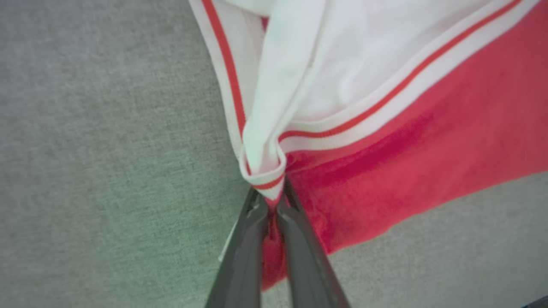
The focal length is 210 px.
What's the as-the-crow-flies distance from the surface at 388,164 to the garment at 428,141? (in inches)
That's roughly 1.0 inches.
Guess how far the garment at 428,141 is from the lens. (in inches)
It's about 4.1 inches away.
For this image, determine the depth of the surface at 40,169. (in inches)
Depth: 3.5 inches.
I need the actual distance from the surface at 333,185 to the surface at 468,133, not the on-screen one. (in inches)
Estimated: 3.1 inches.
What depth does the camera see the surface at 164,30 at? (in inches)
Somewhere near 3.5 inches.
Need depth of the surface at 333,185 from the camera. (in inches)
The depth is 4.0 inches.
